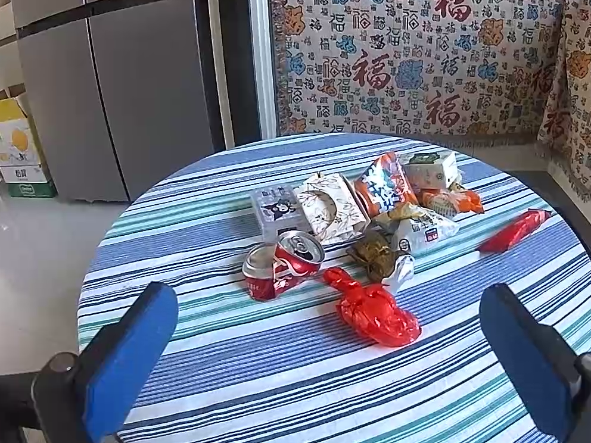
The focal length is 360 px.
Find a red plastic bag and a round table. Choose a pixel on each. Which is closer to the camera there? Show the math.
Red plastic bag: at (379, 315), depth ≈ 29.9 cm
Round table: at (274, 437), depth ≈ 23.0 cm
Comparison: 23.0 < 29.9
Closer: round table
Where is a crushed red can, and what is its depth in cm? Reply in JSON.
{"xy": [282, 263], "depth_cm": 35.5}
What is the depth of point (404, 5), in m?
0.968
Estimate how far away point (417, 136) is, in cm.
118.9
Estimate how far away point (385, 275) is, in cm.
36.3
